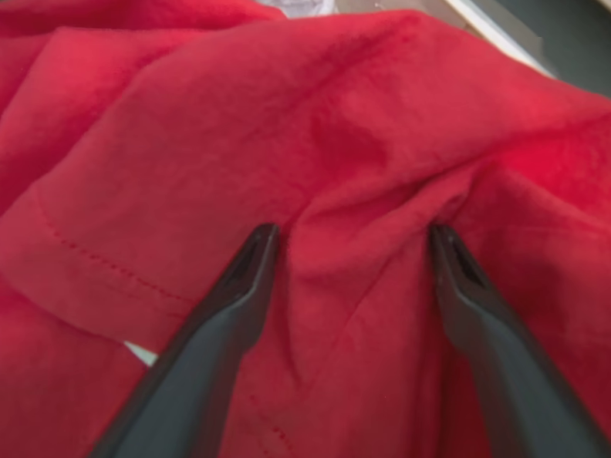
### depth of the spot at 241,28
Around 8.5 centimeters.

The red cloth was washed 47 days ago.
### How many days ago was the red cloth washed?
47 days ago

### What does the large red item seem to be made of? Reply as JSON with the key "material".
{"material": "fabric"}

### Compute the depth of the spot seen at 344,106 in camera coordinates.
Around 9.1 centimeters.

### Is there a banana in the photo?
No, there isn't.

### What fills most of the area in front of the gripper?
A rumpled piece of red material fills most of the view.

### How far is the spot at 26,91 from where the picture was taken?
Around 8.7 centimeters.

